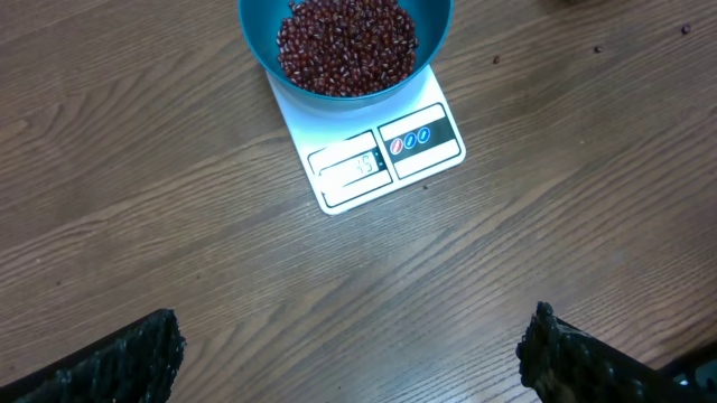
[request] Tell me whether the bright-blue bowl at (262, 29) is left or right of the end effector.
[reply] left
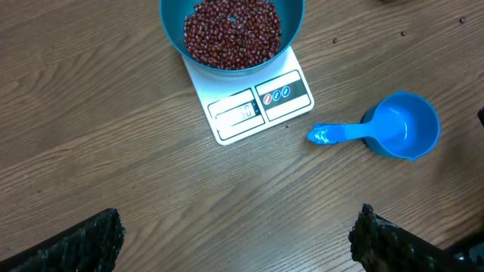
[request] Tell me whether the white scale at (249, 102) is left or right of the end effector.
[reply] right
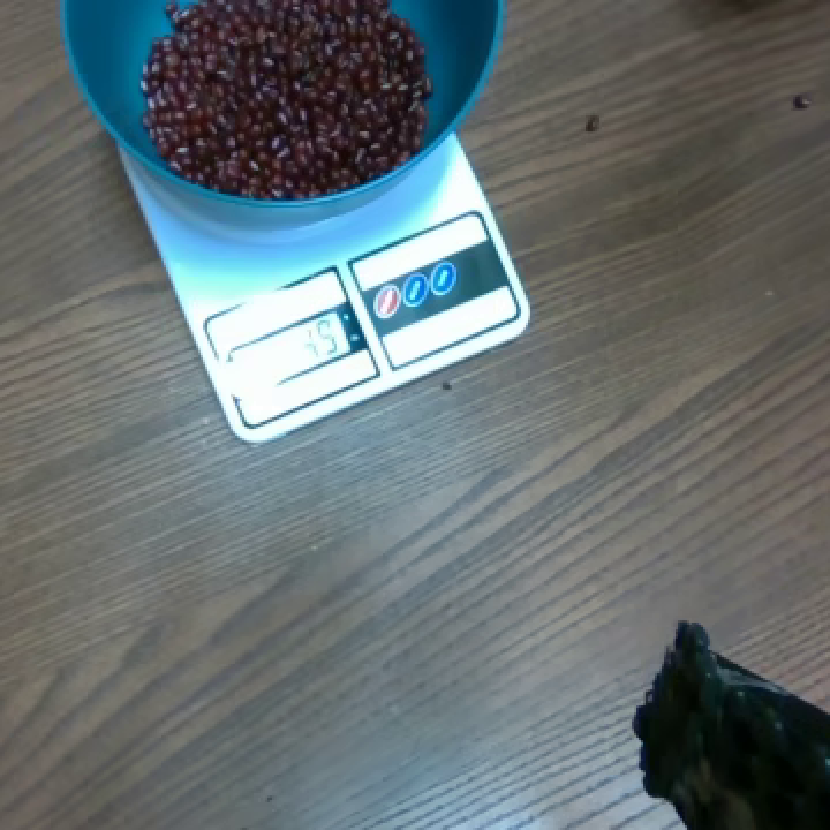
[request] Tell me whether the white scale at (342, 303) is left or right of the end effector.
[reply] right
